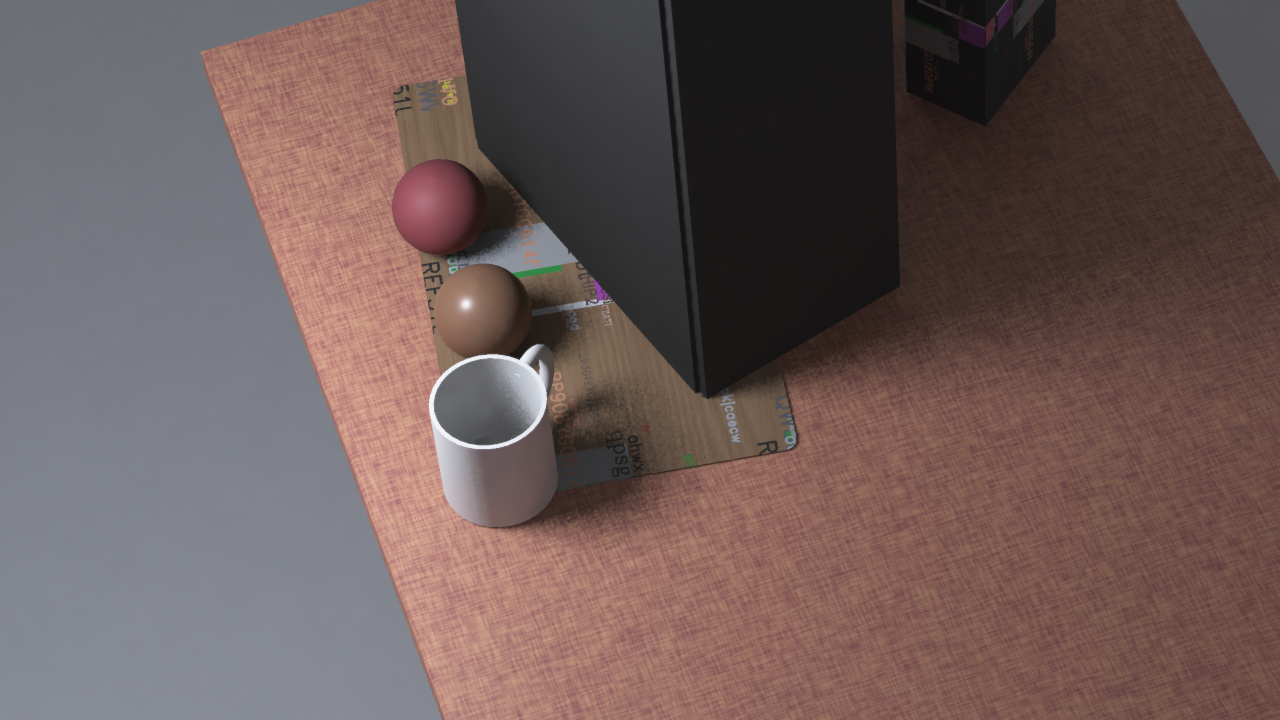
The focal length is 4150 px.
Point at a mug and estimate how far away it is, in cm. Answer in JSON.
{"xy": [496, 437], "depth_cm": 279.4}
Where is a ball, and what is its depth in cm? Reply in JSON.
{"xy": [439, 207], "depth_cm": 284.8}
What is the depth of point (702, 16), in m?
2.52
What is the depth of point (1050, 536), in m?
2.72
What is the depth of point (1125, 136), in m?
2.92
